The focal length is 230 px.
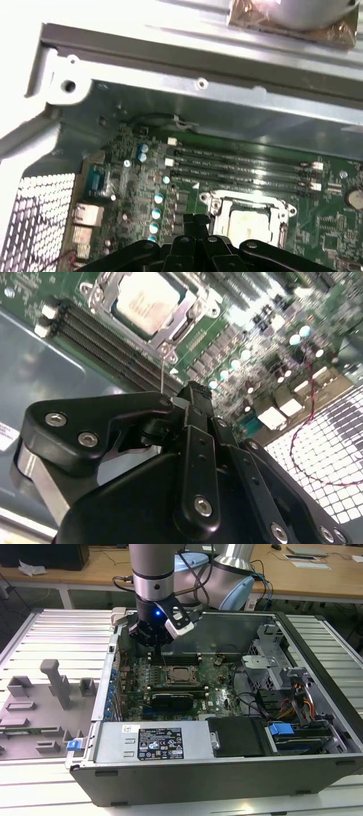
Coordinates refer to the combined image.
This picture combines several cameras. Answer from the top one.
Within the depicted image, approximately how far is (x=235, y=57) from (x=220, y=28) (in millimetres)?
219

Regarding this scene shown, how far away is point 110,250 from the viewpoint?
213 mm

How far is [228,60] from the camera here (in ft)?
0.286

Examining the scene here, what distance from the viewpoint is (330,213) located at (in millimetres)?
234

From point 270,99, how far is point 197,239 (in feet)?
0.271

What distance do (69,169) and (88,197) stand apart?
0.047 meters

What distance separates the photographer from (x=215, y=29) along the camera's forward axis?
0.909 ft

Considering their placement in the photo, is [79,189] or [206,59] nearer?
[206,59]

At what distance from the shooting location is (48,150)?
0.096m

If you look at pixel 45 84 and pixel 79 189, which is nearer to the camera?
pixel 45 84

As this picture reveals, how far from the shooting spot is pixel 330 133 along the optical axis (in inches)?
5.97

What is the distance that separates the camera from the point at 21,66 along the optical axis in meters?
0.083

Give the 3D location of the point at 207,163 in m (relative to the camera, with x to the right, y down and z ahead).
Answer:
(0.028, 0.026, 0.232)

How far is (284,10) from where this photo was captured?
253 mm

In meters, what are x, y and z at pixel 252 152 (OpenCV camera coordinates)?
(0.076, 0.015, 0.235)

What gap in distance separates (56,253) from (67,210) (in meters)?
0.034

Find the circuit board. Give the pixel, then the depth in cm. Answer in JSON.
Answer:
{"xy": [187, 187], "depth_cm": 22.9}
